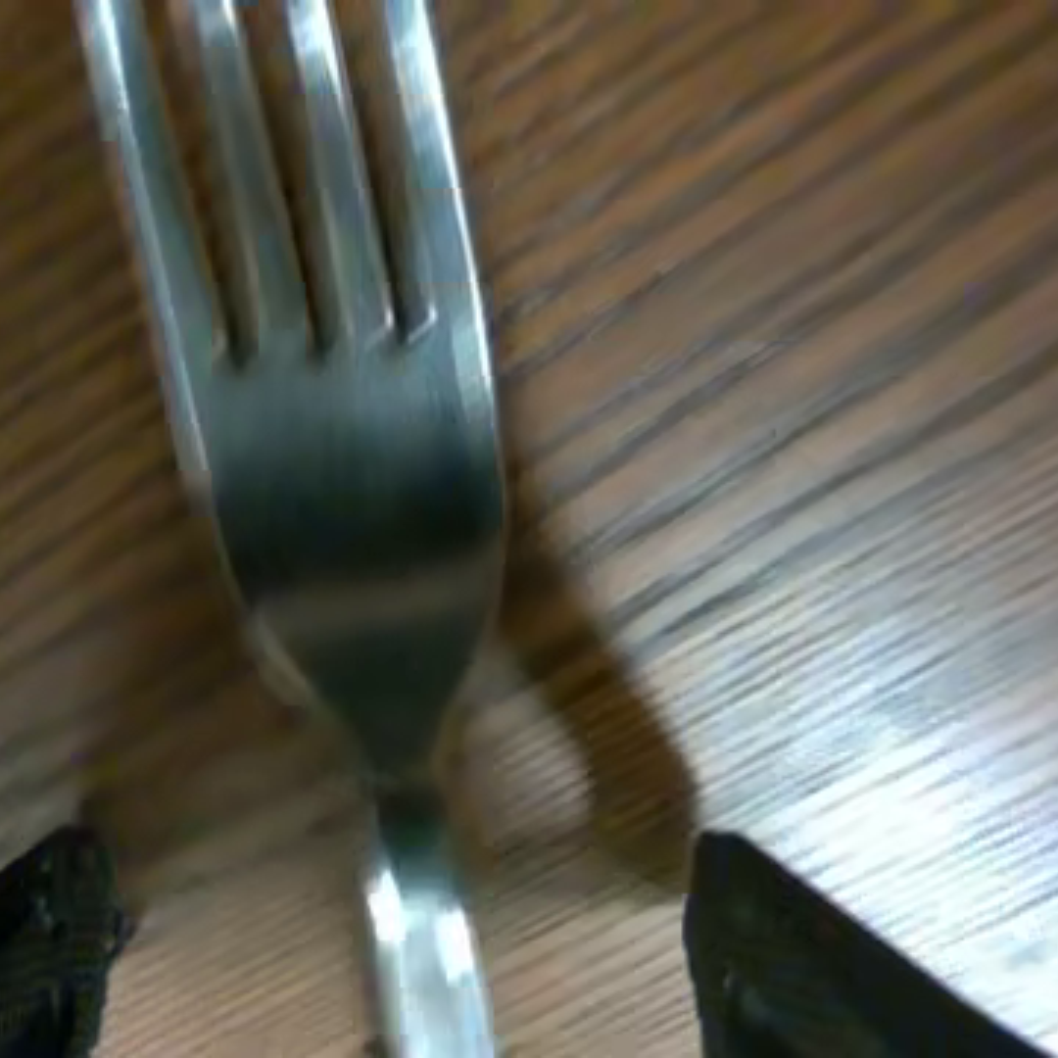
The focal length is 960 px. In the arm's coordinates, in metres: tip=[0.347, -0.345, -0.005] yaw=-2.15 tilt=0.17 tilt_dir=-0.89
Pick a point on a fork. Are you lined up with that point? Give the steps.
Fork: pixel (327, 445)
Where the gripper would land: (388, 872)
Error right in the picture ≈ -0.005 m
Error up in the picture ≈ 0.044 m
Picture right, in the arm's axes = (cos(yaw), sin(yaw)) = (cos(-2.15), sin(-2.15)) = (-0.547, -0.837)
Picture up, in the arm's axes = (-sin(yaw), cos(yaw)) = (0.837, -0.547)
Move = error right · picture right + error up · picture up = -0.005 · (-0.547, -0.837) + 0.044 · (0.837, -0.547) = (0.040, -0.020) m
Goal = tip + move = (0.347, -0.345) + (0.040, -0.020) = (0.387, -0.365) m
Distance to move = √(0.040² + (-0.020)²) = 0.045 m
Lined up (within 0.02 m)? 0.045 ≥ 0.02, so no
